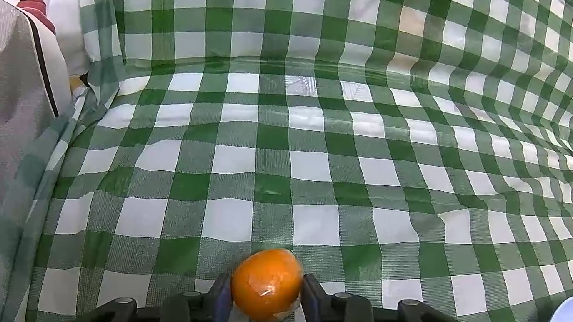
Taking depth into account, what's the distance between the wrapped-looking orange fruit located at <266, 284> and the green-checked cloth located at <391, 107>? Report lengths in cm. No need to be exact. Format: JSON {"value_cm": 25}
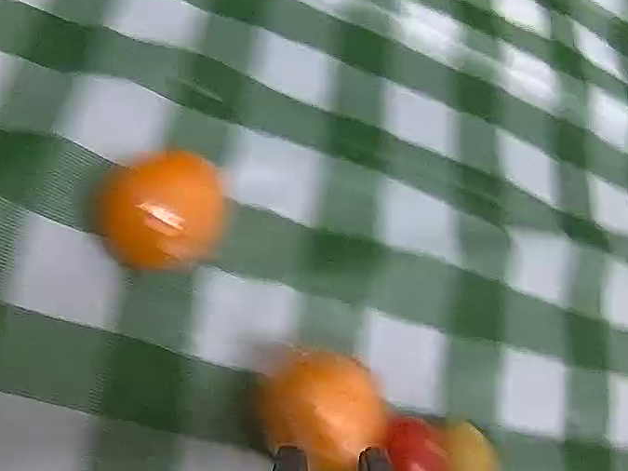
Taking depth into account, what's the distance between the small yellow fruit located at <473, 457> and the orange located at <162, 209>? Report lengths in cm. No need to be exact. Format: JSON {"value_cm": 13}
